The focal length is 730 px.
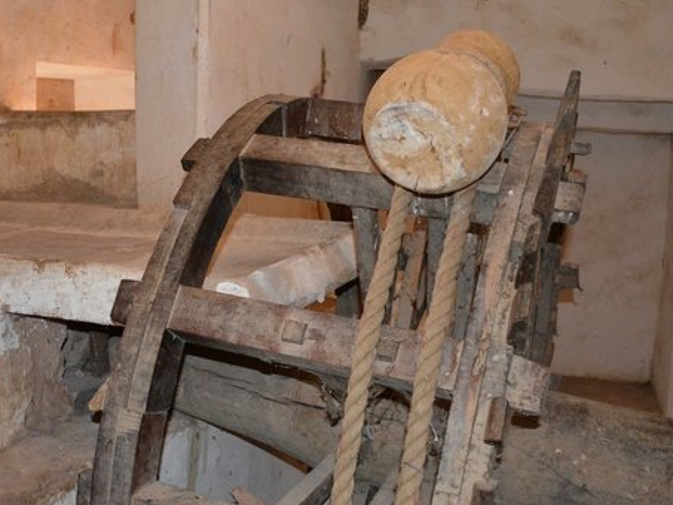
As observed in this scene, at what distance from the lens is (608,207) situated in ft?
20.7

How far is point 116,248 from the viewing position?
97.5 inches

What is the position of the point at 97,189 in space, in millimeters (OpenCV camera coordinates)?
(-1110, -293, 3387)

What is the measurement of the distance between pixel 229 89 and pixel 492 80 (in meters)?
1.93

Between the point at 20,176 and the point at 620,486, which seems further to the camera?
the point at 20,176

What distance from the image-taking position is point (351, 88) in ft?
16.3

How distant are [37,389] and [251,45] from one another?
1.82 meters

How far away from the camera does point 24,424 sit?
2.29 metres

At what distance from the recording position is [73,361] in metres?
2.74

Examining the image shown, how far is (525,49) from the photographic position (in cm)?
488

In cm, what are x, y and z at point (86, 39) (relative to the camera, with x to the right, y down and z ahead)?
(-178, -152, 522)

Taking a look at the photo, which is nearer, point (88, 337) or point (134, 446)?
point (134, 446)

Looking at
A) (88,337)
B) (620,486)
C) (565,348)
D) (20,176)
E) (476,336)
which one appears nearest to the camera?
(476,336)

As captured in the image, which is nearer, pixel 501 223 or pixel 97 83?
pixel 501 223

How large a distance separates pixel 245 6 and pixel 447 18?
2111 millimetres

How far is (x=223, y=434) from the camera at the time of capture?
2.75m

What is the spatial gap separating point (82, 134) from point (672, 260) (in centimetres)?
409

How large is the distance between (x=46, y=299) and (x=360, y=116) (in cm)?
107

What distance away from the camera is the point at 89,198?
11.2 ft

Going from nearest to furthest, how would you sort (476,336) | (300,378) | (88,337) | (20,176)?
(476,336) → (300,378) → (88,337) → (20,176)

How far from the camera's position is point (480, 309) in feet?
4.51

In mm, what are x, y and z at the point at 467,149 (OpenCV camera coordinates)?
(249, -196, 1399)

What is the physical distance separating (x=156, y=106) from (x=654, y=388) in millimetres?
4786
